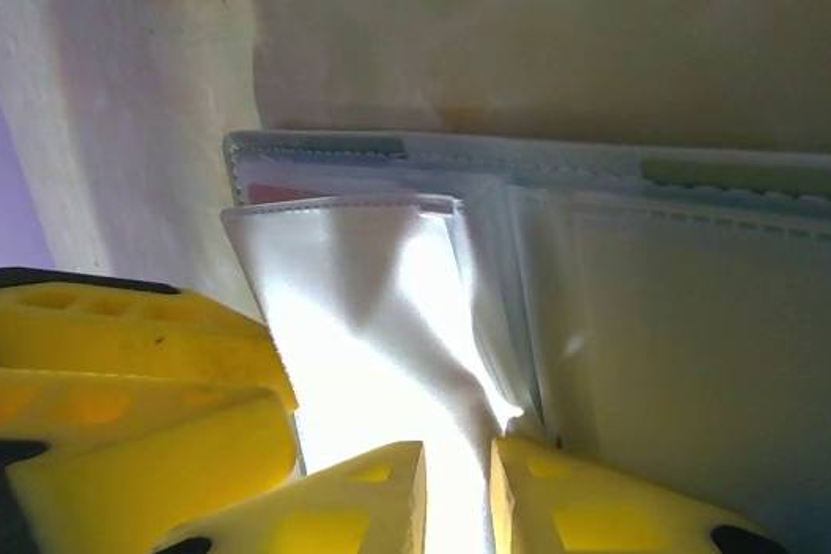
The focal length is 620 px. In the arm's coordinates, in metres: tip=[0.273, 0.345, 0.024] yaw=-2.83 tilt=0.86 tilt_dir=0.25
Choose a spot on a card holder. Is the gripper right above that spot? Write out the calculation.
Card holder: pixel (729, 337)
Going straight down, the gripper lands at: (476, 457)
Error right in the picture ~ 0.032 m
Error up in the picture ~ 0.034 m
Picture right, in the arm's axes = (cos(yaw), sin(yaw)) = (cos(-2.83), sin(-2.83)) = (-0.952, -0.307)
Picture up, in the arm's axes = (-sin(yaw), cos(yaw)) = (0.307, -0.952)
Move = error right * picture right + error up * picture up = 0.032 * (-0.952, -0.307) + 0.034 * (0.307, -0.952) = (-0.020, -0.042) m
Target = tip + move = (0.273, 0.345) + (-0.020, -0.042) = (0.253, 0.303) m
Length of the move = sqrt((-0.020)**2 + (-0.042)**2) = 0.047 m
Lined up (within 0.02 m)? 0.047 >= 0.02, so no
